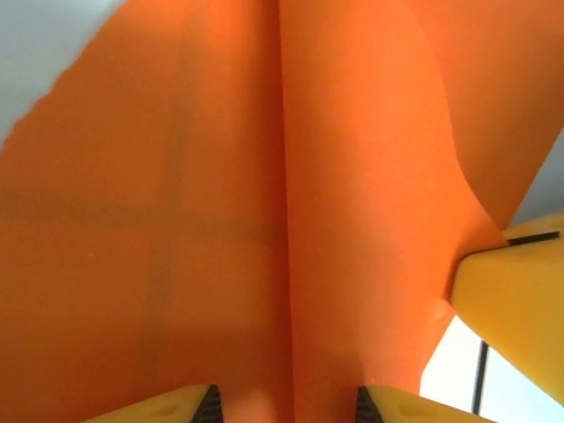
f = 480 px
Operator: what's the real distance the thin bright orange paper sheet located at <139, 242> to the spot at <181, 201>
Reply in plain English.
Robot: The estimated distance from the spot at <181, 201> to the thin bright orange paper sheet located at <139, 242> is 0.011 m.
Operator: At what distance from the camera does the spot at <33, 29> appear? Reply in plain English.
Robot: The distance between the lens and the spot at <33, 29> is 0.075 m.
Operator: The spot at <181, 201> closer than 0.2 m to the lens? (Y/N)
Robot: Y
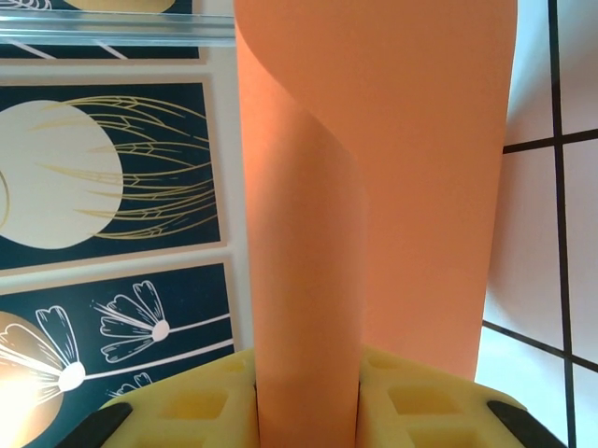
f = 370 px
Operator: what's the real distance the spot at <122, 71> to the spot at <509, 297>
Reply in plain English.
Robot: The estimated distance from the spot at <509, 297> to the spot at <122, 71> is 0.705 m.
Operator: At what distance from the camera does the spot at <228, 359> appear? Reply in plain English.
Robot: The distance between the lens and the spot at <228, 359> is 0.081 m.
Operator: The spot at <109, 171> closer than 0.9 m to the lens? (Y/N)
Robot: Y
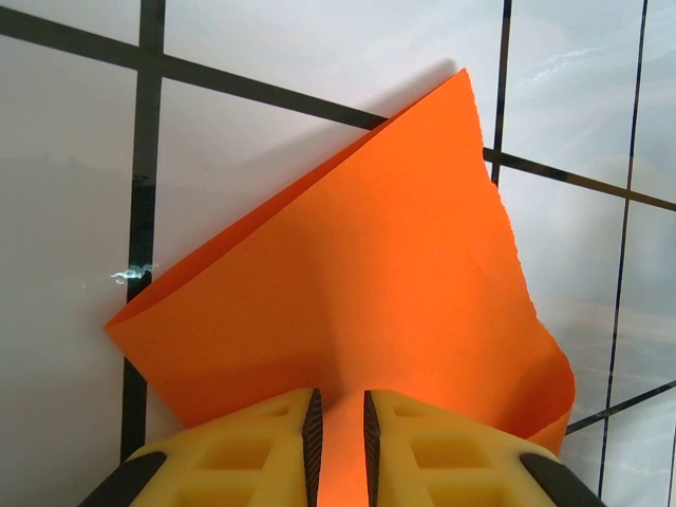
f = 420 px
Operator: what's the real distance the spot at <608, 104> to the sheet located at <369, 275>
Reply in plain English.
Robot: The estimated distance from the sheet located at <369, 275> to the spot at <608, 104> is 0.142 m.
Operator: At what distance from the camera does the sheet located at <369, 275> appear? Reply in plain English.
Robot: The distance between the lens and the sheet located at <369, 275> is 0.099 m.
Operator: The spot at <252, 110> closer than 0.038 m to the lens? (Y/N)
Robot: N
